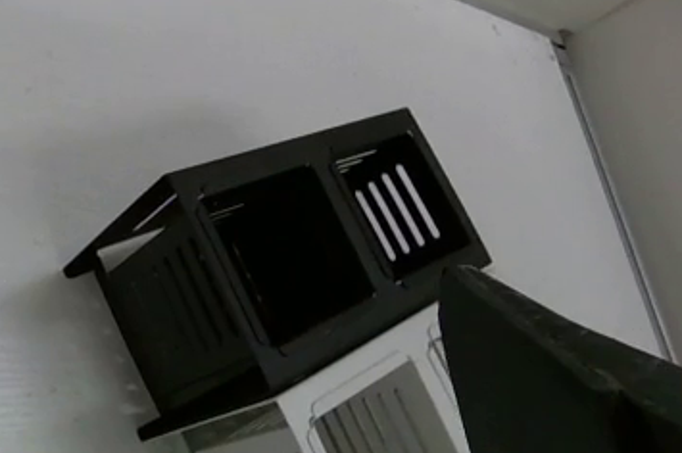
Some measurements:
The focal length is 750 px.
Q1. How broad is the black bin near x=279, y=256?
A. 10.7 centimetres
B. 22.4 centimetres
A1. A.

